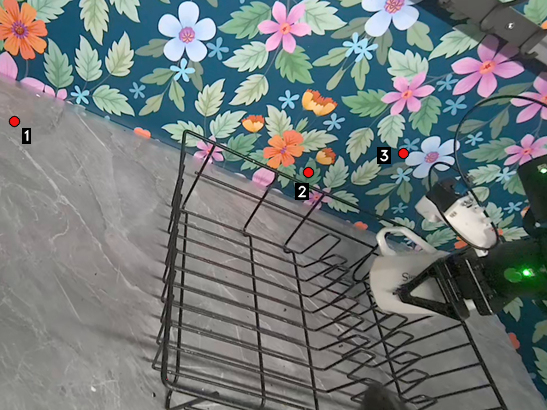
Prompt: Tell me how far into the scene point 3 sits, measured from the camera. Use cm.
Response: Close to 78.6cm.

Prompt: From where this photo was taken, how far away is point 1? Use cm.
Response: I'd estimate 48.8cm.

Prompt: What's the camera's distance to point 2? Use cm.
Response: Depth: 78.6cm.

